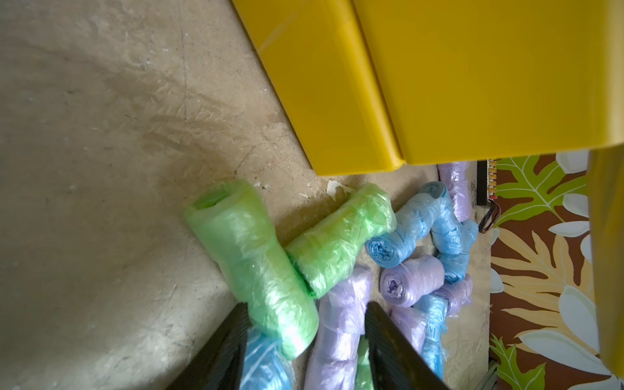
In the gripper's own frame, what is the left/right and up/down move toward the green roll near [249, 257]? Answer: 31 millimeters to the left and 8 millimeters up
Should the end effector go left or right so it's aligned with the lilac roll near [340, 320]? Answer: right
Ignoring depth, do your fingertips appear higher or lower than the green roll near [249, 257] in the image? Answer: lower
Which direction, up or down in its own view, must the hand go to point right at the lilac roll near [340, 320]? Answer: down
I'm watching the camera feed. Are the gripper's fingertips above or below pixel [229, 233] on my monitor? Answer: below
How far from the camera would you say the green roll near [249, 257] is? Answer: about 113 millimeters
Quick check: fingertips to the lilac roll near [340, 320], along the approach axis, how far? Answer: about 41 millimeters
